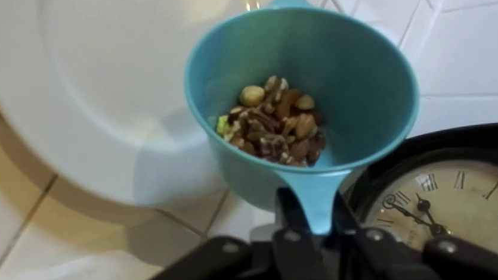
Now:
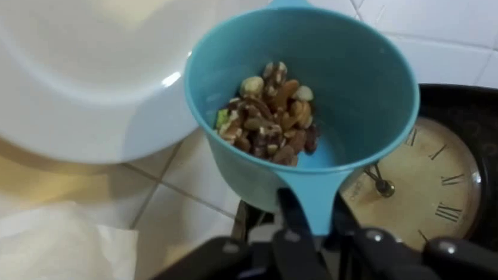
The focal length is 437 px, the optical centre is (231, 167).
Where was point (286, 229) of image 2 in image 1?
on the gripper
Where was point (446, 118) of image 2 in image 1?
[494, 158]
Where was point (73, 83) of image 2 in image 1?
[125, 130]
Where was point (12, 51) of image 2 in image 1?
[74, 98]
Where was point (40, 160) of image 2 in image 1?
[92, 208]
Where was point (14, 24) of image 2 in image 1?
[76, 75]
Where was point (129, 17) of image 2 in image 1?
[176, 73]
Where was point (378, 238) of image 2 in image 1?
on the gripper
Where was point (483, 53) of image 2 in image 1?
out of view
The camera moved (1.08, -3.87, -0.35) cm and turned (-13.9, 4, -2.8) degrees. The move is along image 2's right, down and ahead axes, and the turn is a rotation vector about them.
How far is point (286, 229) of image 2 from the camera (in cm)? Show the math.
In image 1: it moves with the camera, so can't triangulate
Depth by eye ≈ 13.2 cm
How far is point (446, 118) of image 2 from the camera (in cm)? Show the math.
In image 1: (494, 158)
Lens distortion: small
Corrected for the turn = (494, 158) rotated by (13.9, -4, 2.8) degrees = (464, 64)
Parallax in y = 64 - 118 = -54 px
Pixels from centre = 64 - 167 = -103 px
Depth = (focal length · move down - pixels from centre · move ahead) / parallax = (437 · (-3.87) - (-103) · (-0.35)) / (-54) = (-1691.19 - 36.05) / (-54) = -1727.24 / (-54) = 32.0 cm
